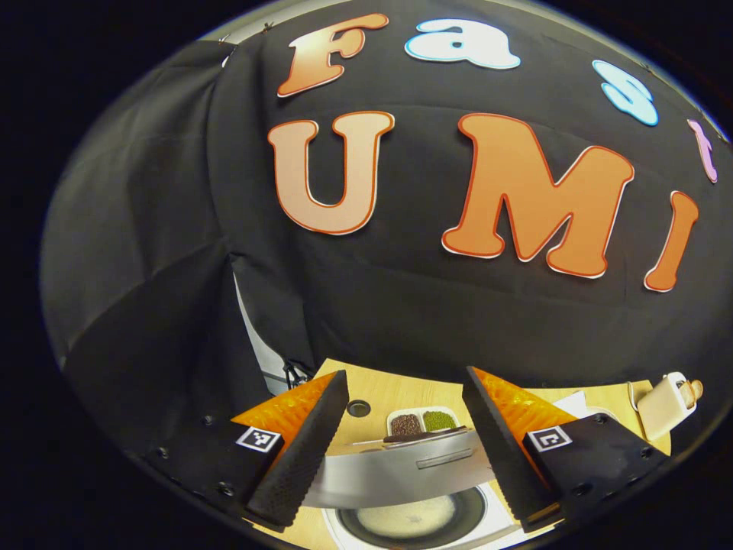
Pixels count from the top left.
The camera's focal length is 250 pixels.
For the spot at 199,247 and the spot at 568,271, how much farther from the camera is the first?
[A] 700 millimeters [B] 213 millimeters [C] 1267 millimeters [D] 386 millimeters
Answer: [B] 213 millimeters
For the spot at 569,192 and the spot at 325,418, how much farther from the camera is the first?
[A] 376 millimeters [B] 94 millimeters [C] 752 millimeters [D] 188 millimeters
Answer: [D] 188 millimeters
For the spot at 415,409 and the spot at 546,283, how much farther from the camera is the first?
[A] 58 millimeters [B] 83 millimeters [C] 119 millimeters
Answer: [B] 83 millimeters
